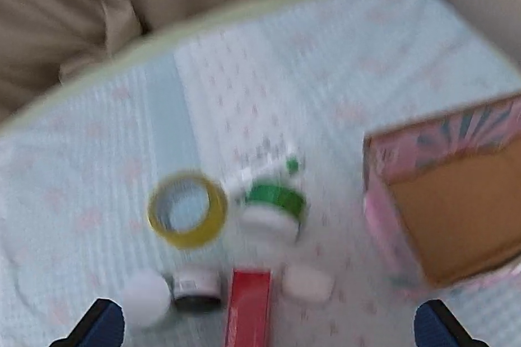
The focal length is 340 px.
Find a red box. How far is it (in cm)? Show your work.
Position in the image: (247, 316)
Edge pixels: (227, 315), (270, 318)
Apparent span = sqrt((270 - 227)^2 + (318 - 315)^2) = 43 px
Actual span ≈ 4.5 cm
Depth = focal length * actual span / apparent span = 340 * 4.5 / 43 = 35.6 cm
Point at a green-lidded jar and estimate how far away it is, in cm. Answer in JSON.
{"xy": [271, 212], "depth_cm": 37.7}
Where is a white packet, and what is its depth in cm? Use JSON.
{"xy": [261, 158], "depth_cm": 42.2}
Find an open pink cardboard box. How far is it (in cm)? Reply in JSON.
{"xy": [485, 187], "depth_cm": 36.9}
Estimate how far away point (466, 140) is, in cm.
36.3
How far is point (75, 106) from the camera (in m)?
0.614
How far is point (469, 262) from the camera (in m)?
0.335
